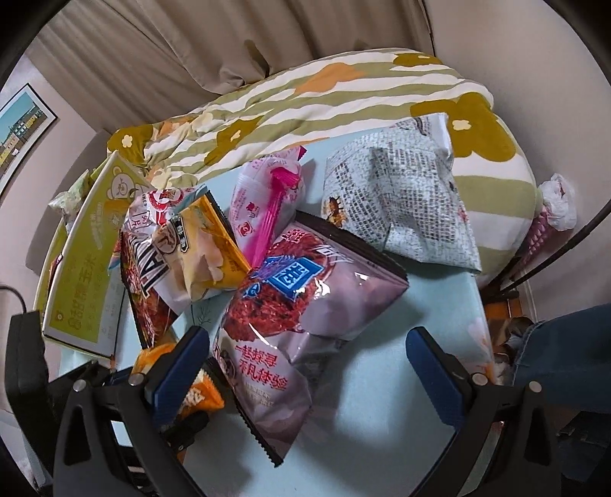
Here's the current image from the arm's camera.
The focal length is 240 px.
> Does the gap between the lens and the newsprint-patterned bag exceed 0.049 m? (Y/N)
Y
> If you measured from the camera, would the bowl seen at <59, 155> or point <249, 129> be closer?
I don't see any bowl in this image.
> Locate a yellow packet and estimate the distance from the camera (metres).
<206, 249>, 0.170 m
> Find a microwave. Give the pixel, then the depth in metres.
There isn't a microwave in this view.
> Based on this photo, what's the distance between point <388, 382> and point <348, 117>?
Measured in 3D, the distance from point <388, 382> to point <348, 117> is 0.632 m.
